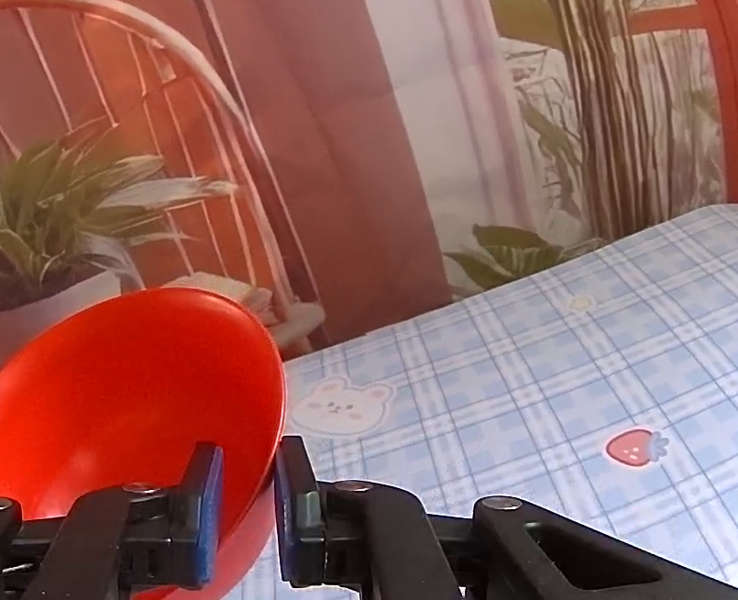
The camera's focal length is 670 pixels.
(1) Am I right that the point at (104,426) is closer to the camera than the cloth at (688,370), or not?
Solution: Yep
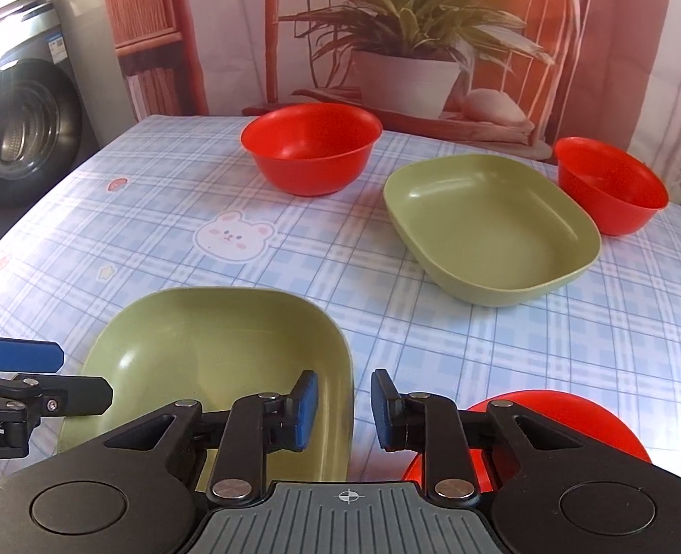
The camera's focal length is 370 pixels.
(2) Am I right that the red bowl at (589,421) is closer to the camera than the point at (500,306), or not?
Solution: Yep
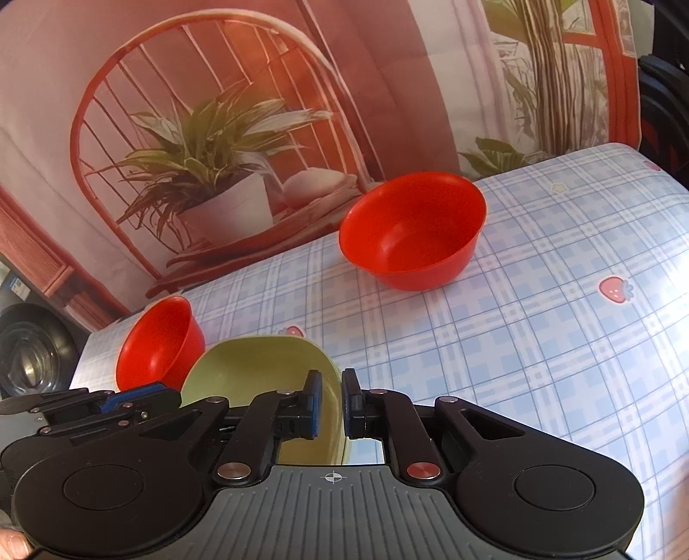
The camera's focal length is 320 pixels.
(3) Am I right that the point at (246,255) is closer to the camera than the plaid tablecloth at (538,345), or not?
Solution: Nope
